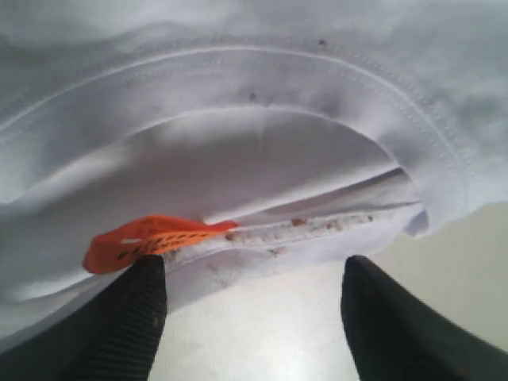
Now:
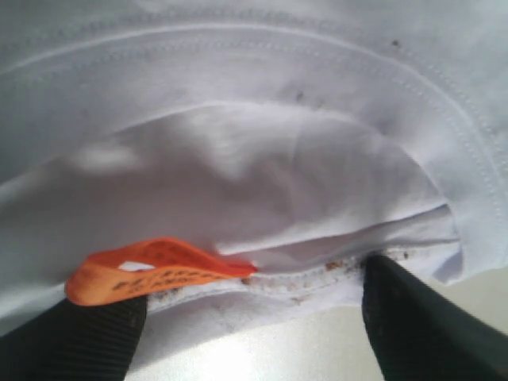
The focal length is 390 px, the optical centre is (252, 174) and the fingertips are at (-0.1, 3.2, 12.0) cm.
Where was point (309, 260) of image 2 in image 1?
[278, 216]
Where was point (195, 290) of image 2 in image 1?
[190, 252]
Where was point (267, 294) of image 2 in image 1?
[248, 246]
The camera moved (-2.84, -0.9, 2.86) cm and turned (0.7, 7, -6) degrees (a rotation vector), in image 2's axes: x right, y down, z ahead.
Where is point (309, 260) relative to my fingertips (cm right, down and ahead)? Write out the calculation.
Match in image 1: (278, 216)
Lens distortion: small
With the camera's turn undone = (278, 216) rotated by (-0.7, -7, 6) degrees = (226, 221)
Disparity in x = 226 − 309 = -83 px
Pixels from centre = 226 − 252 = -26 px
Depth = (focal length × move right − pixels from centre × move ahead) / disparity = (390 × (-2.84) − (-26) × 2.86) / (-83) = (-1107.6 − (-74.36)) / (-83) = -1033.24 / (-83) = 12.4 cm
Right of the camera = (x − centre x) × depth / focal length = (309 − 252) × 12.4 / 390 = 1.8 cm
Down from the camera = (y − centre y) × depth / focal length = (260 − 174) × 12.4 / 390 = 2.7 cm
Offset = (right, down, depth) − fingertips = (1.8, 2.7, 12.4) − (-0.1, 3.2, 12.0) = (1.9, -0.5, 0.4) cm
Would closing now pinch that exact spot? maybe
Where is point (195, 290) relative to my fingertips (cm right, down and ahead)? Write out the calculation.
Match in image 1: (190, 252)
Lens distortion: small
With the camera's turn undone = (190, 252) rotated by (-0.7, -7, 6) degrees = (131, 250)
Disparity in x = 131 − 195 = -64 px
Pixels from centre = 131 − 252 = -121 px
Depth = (focal length × move right − pixels from centre × move ahead) / disparity = (390 × (-2.84) − (-121) × 2.86) / (-64) = (-1107.6 − (-346.06)) / (-64) = -761.54 / (-64) = 11.9 cm
Right of the camera = (x − centre x) × depth / focal length = (195 − 252) × 11.9 / 390 = -1.7 cm
Down from the camera = (y − centre y) × depth / focal length = (290 − 174) × 11.9 / 390 = 3.5 cm
Offset = (right, down, depth) − fingertips = (-1.7, 3.5, 11.9) − (-0.1, 3.2, 12.0) = (-1.6, 0.3, -0.1) cm
Would closing now pinch that exact spot? yes
